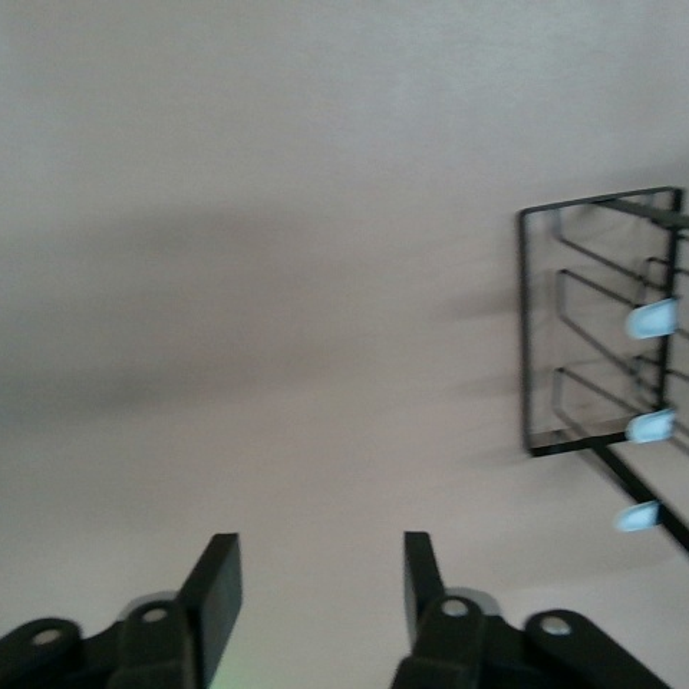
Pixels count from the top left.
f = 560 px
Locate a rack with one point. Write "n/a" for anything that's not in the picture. (640, 372)
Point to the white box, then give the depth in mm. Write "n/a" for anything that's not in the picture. n/a
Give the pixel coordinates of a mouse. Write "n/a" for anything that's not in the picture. n/a
